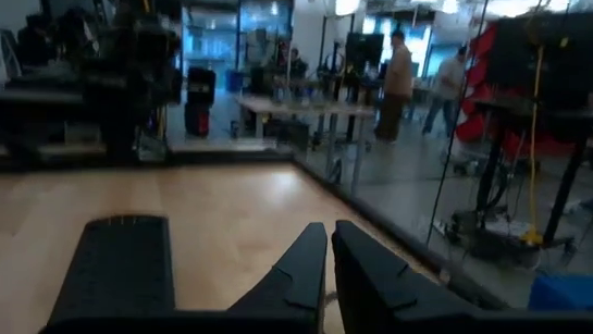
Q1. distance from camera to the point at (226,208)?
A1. Approximately 56.7 cm

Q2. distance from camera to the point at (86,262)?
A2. Approximately 34.9 cm

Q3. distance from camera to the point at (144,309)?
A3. Approximately 29.3 cm

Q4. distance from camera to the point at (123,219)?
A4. Approximately 44.4 cm

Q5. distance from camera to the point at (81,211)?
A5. Approximately 50.6 cm

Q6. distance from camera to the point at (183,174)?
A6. Approximately 69.1 cm

